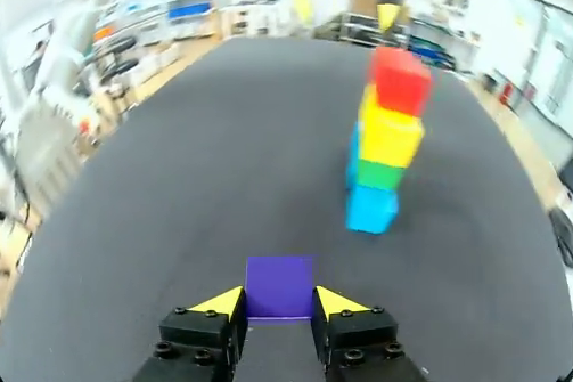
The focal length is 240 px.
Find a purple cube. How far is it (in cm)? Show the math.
Pixel: (278, 282)
Opposite edges: (245, 287), (312, 287)
Apparent size = 312 - 245 = 67 px
Actual size ~ 3.0 cm
Distance from the camera = focal length * actual size / apparent size = 240 * 3.0 / 67 = 10.7 cm
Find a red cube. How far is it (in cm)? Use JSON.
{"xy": [400, 76], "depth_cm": 11.8}
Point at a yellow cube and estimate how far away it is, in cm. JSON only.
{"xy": [392, 133], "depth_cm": 13.1}
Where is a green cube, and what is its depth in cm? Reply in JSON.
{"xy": [375, 176], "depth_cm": 16.1}
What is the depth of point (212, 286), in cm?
15.5
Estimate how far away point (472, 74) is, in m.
2.848
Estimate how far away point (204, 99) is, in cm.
31.6
